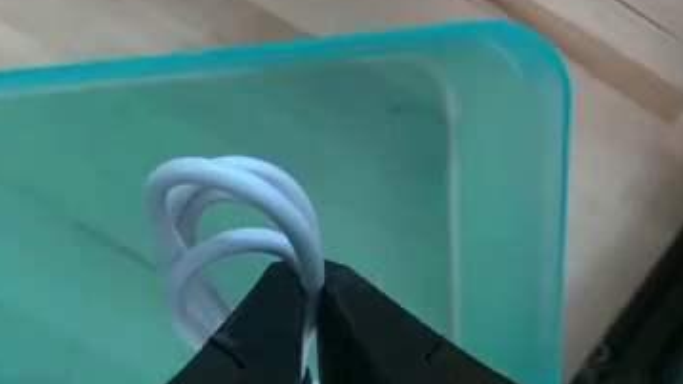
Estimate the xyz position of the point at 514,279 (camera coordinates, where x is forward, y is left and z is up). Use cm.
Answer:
(22.8, -5.9, -3.1)

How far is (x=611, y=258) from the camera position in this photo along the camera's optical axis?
23.0 centimetres

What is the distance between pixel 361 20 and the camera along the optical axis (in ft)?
0.66

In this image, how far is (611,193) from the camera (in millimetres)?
224

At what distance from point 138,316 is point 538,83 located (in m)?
0.16

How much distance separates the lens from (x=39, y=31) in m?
0.19

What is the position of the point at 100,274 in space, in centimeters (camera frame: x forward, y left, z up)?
(21.1, 8.5, -2.9)

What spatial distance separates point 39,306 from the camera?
0.693 feet

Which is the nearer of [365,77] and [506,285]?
[365,77]

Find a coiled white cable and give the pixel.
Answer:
(231, 230)

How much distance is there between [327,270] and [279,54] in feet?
0.38

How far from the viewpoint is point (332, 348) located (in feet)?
0.29

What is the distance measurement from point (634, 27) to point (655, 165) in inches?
1.83

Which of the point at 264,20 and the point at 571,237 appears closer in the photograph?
the point at 264,20

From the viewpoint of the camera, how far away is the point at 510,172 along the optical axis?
0.716 ft

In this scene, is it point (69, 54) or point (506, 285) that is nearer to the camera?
point (69, 54)

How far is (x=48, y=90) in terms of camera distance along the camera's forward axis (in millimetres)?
195

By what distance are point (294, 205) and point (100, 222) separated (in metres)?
0.13
